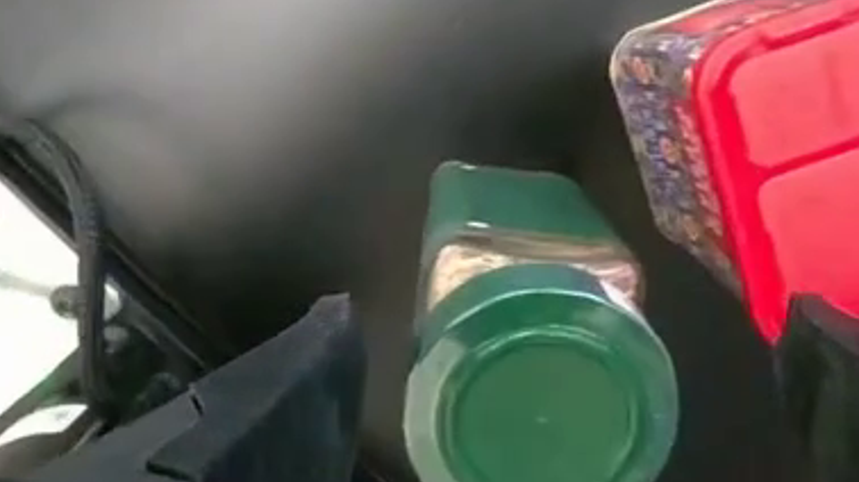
Suppose the red packet at pixel <819, 164> stays put and the gripper edges right from the camera's view. Does the gap between them shrink?
Answer: yes
Someone behind the camera is looking at the green-lidded jar at pixel <537, 387>. Which way should they turn their head to see the red packet at pixel <819, 164>, right or left?
Answer: right
If this image loads line by line from the bottom up, which of the green-lidded jar at pixel <537, 387> or the red packet at pixel <819, 164> appears on screen first?
Answer: the green-lidded jar
